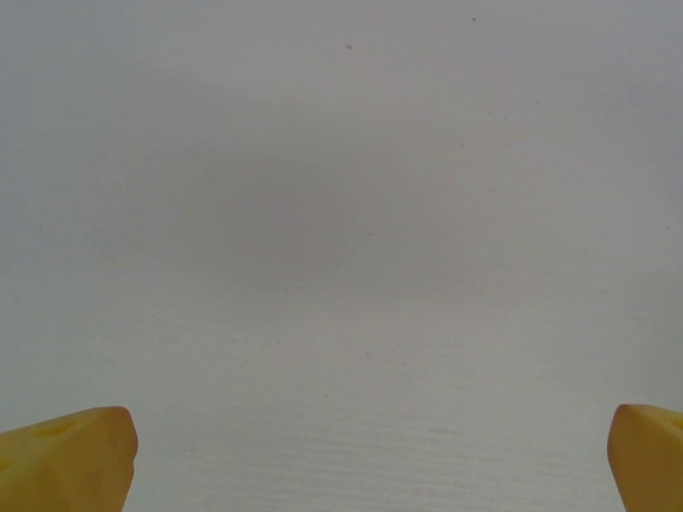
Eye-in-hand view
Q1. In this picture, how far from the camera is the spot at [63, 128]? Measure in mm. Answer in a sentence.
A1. Looking through the camera, the spot at [63, 128] is about 232mm away.

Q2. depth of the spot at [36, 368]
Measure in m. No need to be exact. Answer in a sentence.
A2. The spot at [36, 368] sits 0.21m from the camera.

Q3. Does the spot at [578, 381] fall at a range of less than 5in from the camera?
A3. no

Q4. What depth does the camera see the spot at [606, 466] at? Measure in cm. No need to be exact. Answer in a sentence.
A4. The range from the camera to the spot at [606, 466] is 23cm.

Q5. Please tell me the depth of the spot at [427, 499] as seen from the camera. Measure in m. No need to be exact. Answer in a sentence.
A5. The spot at [427, 499] lies at roughly 0.21m from the camera.

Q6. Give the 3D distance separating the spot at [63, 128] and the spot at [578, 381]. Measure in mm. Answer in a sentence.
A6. As the crow flies, the spot at [63, 128] to the spot at [578, 381] is 290mm.

